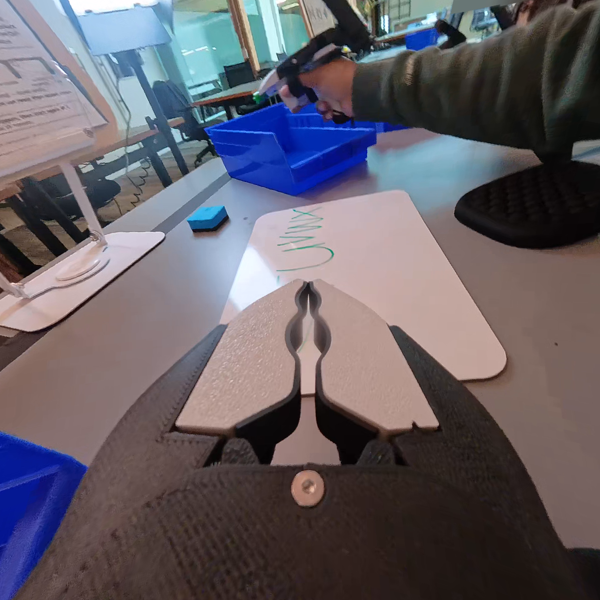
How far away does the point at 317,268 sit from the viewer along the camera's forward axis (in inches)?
12.04

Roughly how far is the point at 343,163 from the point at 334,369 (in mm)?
503

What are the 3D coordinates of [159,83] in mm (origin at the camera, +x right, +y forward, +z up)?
(-1706, 3440, 2654)

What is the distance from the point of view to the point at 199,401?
0.071 metres

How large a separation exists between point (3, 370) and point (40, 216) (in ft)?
7.982

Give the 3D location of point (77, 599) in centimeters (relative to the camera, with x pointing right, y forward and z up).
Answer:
(-3.1, 3.9, -4.2)

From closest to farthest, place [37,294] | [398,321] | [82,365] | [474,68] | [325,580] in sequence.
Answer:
[325,580] → [398,321] → [82,365] → [474,68] → [37,294]

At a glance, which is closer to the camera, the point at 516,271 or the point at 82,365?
the point at 516,271

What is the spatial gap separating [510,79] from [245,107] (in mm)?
4096

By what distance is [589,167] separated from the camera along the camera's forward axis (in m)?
0.301

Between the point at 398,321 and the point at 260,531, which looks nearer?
the point at 260,531

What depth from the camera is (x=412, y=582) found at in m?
0.039

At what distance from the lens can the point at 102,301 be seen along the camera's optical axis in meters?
0.357

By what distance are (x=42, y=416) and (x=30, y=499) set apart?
0.134m

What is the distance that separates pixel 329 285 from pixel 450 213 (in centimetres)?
29.0

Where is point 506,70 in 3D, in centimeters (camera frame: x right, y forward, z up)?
(22.9, 29.5, 25.3)

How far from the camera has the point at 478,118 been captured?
13.07 inches

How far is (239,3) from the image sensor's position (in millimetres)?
4206

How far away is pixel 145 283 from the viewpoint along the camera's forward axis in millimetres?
368

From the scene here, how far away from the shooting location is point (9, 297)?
415mm

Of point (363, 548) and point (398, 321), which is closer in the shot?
point (363, 548)

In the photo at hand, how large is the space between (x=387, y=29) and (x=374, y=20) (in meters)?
0.327

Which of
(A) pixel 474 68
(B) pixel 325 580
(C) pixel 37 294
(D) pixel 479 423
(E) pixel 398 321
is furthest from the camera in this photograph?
(C) pixel 37 294
